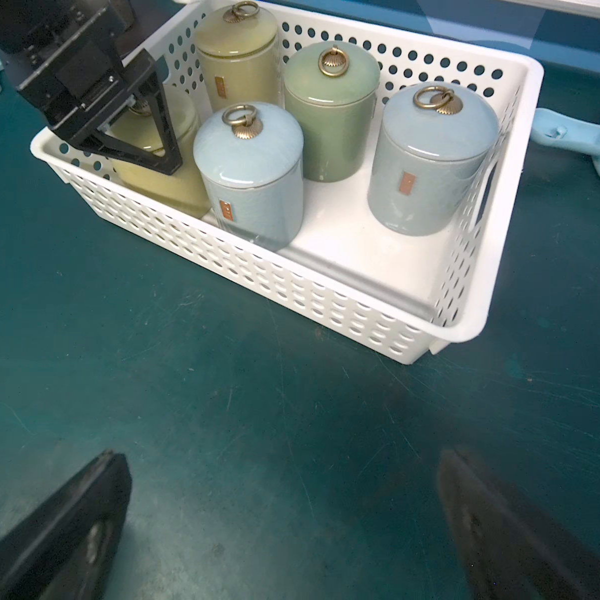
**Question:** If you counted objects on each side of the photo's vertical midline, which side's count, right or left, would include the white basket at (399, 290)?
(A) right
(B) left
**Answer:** A

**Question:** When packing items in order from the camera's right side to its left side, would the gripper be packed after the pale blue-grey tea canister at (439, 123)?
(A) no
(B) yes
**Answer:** B

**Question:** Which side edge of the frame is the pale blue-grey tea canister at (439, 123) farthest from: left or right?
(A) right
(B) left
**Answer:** B

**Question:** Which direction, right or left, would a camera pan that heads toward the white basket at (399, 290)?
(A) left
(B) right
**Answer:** B

